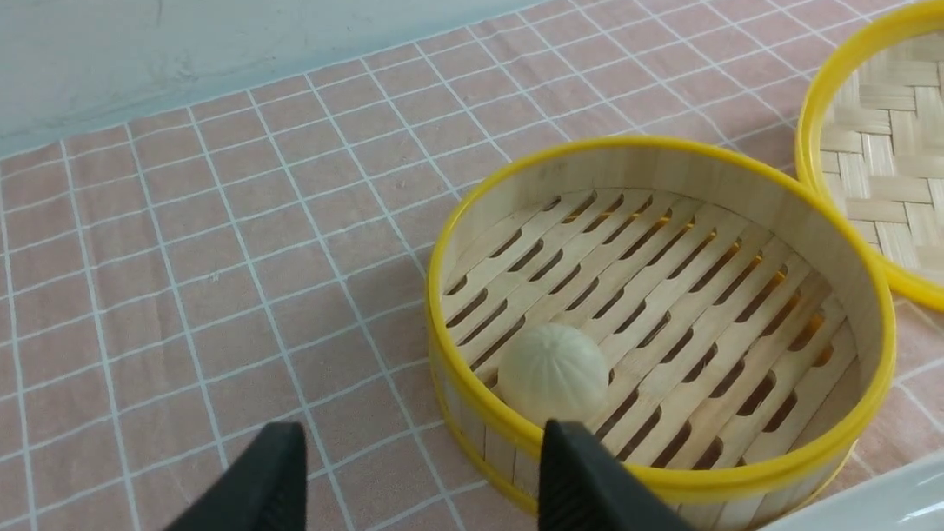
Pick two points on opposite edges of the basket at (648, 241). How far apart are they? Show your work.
Physical size ≈ 21.4 cm
Edges: (427, 298), (893, 369)
Size in the image = √((893 - 427)² + (369 - 298)²) = 471 px
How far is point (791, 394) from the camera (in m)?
0.391
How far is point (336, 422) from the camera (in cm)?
42.2
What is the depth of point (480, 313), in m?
0.433
